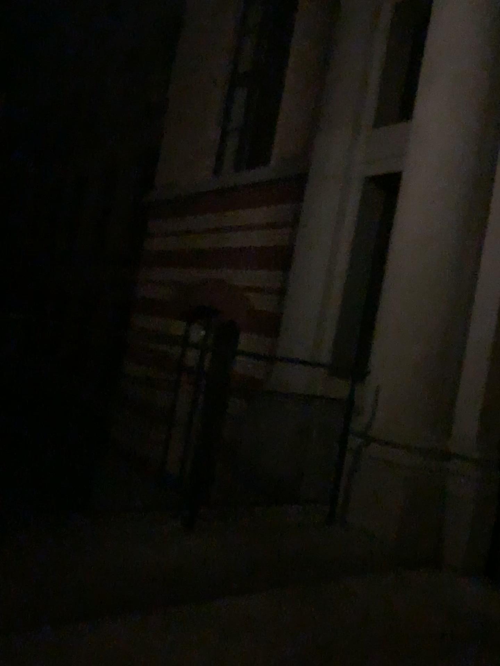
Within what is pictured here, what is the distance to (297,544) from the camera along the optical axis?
317cm

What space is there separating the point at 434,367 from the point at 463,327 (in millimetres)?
375

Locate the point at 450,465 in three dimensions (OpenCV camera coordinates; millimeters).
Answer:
(1297, 902, 3617)

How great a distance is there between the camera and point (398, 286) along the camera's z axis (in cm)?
390

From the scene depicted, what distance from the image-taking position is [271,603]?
104 inches

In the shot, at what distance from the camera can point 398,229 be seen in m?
3.94

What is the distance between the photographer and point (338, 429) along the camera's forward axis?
373 cm

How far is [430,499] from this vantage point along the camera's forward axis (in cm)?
361

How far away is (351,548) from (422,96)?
3.05 meters

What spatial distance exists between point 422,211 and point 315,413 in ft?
5.12

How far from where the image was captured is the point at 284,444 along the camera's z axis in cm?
344

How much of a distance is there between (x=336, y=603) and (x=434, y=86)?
3348mm

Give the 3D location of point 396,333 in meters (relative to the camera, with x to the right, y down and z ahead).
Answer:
(1.01, 0.05, 3.87)

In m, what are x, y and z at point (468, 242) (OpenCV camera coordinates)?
(1.48, -0.56, 3.78)

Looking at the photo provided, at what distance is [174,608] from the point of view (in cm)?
244

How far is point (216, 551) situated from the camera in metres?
2.83
